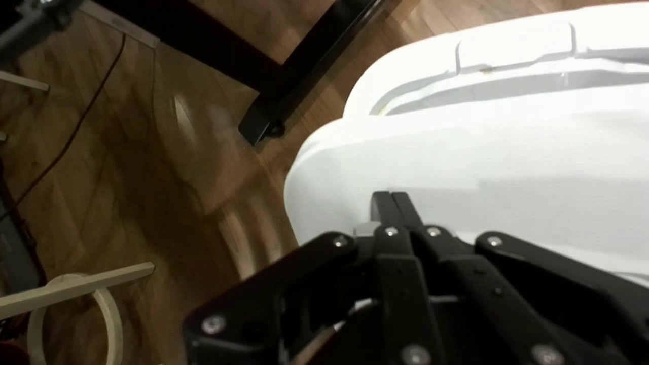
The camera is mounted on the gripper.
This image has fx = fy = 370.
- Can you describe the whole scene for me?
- A black gripper reaches in from the bottom of the view, over a large white object with rounded corners. Below is a brown wood-look floor, with a black metal frame near the top and a dark cable on the left. A pale wooden stick and a pale ring-shaped piece are in the lower left.
- Tell me by how much the surface at (26, 138) is farther from the camera than the spot at (284, 76). Answer in feet. Roughly is fine. Tell me briefly.
- About 2 feet further away.
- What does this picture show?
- It shows a black robotic gripper over a white, rounded object, with a wood-look floor and a black metal frame beyond it.
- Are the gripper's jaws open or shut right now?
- The gripper looks closed, with its black fingers together.
- What distance separates the surface at (109, 135) from the camera? Answer in feet. Roughly is fine. Tell me briefly.
- I'd say 4 feet.
- The surface at (7, 247) is less than 7 feet from camera, true? (Y/N)
- Y
- What's the depth to the surface at (247, 198)? Answer in feet. Roughly is fine. Tell me briefly.
- Roughly 4 feet.
